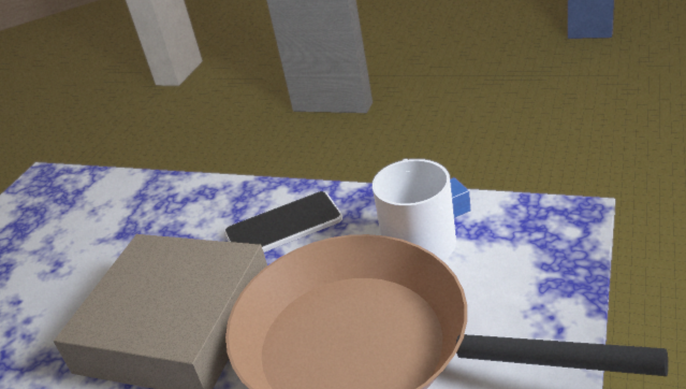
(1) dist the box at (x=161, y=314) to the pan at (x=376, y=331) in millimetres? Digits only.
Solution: 224
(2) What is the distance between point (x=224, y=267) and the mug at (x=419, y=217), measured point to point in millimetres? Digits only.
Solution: 219
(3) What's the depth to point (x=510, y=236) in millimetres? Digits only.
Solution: 836
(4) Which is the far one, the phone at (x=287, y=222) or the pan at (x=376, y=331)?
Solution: phone
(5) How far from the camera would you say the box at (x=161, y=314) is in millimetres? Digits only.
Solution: 748
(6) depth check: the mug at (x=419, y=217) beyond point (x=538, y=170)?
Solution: No.
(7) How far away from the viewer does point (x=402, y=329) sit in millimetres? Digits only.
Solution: 745
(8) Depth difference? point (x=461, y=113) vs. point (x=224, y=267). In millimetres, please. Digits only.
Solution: 1537
